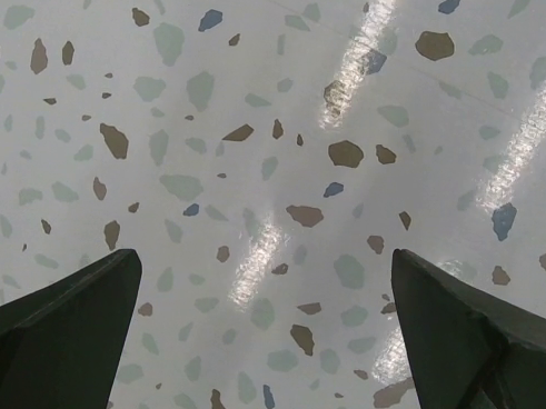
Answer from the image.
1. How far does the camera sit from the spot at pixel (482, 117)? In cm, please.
21.4 cm
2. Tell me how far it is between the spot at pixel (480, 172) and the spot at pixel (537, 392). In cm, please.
17.5 cm
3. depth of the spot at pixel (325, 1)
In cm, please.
22.1 cm
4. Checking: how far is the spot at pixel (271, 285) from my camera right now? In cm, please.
25.6 cm
